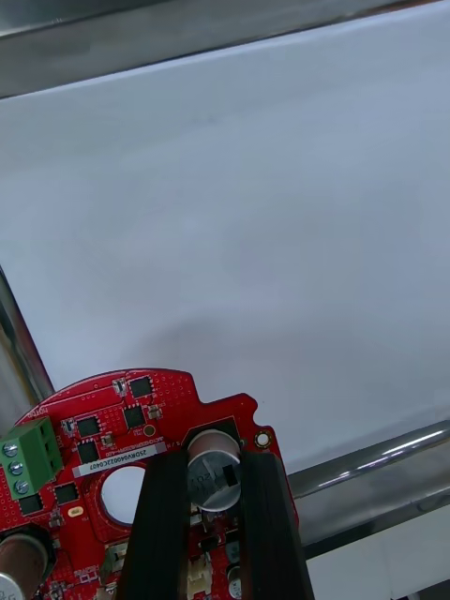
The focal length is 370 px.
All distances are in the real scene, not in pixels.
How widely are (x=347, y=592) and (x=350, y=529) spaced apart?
0.343ft

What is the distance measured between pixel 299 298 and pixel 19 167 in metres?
0.13

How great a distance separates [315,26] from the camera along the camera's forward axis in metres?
0.15

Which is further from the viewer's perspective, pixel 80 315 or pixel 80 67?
pixel 80 315

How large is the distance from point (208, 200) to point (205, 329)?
0.195ft

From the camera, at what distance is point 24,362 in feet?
0.53

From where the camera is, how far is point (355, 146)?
164mm

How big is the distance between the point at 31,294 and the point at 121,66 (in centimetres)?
9.9

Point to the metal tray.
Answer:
(356, 461)

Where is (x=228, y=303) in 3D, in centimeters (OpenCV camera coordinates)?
(0.6, 0.6, 17.3)

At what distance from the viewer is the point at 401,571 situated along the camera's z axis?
250mm

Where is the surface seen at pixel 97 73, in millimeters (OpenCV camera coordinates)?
(-45, -83, 139)

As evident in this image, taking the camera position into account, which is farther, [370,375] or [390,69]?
[370,375]

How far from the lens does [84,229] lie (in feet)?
0.51

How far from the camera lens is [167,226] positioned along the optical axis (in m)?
0.16

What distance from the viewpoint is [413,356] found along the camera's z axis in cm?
19.9

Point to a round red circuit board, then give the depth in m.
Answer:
(141, 436), 0.111 m

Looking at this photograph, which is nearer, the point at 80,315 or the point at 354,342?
the point at 80,315

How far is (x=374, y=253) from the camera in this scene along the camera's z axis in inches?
7.04
